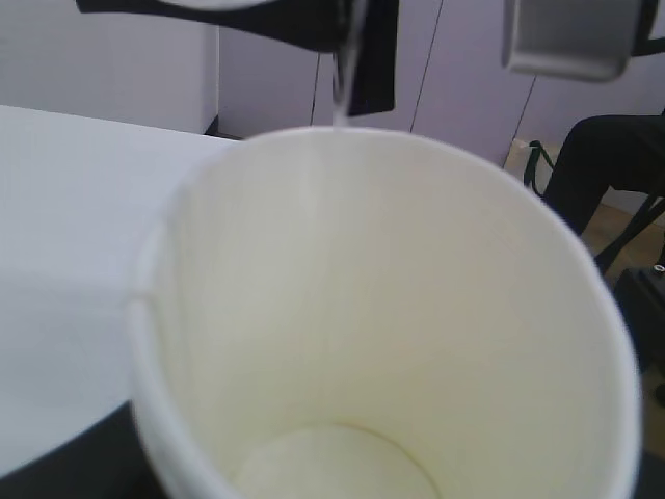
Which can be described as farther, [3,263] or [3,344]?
[3,263]

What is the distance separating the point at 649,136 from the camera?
1190 mm

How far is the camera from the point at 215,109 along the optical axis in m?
1.80

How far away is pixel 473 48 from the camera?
1769 mm

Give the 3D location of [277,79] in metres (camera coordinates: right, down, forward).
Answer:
(-0.191, -0.535, 1.792)

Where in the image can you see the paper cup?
[395, 311]

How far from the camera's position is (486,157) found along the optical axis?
202.2 cm

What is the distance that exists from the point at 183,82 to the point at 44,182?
1151mm

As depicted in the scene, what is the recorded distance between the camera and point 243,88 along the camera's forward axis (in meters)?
1.81

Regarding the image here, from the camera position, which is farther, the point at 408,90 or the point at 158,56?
the point at 408,90

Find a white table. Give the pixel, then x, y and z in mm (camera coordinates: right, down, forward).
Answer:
(62, 240), at (-157, 5, 301)

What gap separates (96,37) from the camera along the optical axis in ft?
2.93

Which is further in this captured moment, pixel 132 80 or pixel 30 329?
pixel 132 80

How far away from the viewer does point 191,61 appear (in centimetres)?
144.8

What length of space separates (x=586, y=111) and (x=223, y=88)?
4.366ft

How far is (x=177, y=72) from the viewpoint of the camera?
4.420 ft

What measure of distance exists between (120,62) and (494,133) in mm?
1410

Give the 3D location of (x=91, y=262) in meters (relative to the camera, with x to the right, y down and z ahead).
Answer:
(-0.135, 0.017, 0.288)

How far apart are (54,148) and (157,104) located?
0.92 meters
